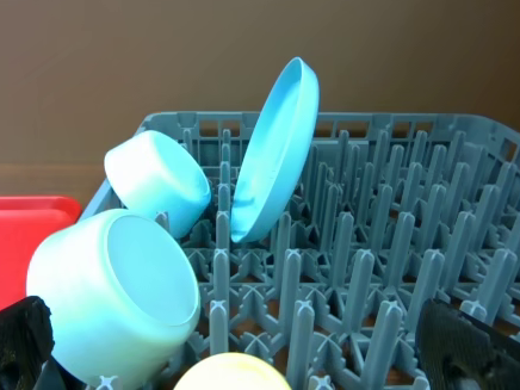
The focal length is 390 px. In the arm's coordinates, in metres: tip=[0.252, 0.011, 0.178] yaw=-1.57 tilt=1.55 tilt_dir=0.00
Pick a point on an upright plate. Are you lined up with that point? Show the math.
Upright plate: at (273, 140)
Where the gripper would land, going straight down: below the image
Gap right in the image: about 0.043 m
Gap up in the image: about 0.340 m
Image right, in the arm's axes = (cos(yaw), sin(yaw)) = (cos(-1.57), sin(-1.57)) = (0.001, -1.000)
Image up, in the arm's axes = (-sin(yaw), cos(yaw)) = (1.000, 0.001)
Move = gap right * image right + gap up * image up = 0.043 * (0.001, -1.000) + 0.340 * (1.000, 0.001) = (0.340, -0.043) m
Target = tip + move = (0.252, 0.011) + (0.340, -0.043) = (0.592, -0.032) m
Length of the move = sqrt(0.340^2 + (-0.043)^2) = 0.343 m
Lined up (within 0.02 m)? 0.343 >= 0.02, so no
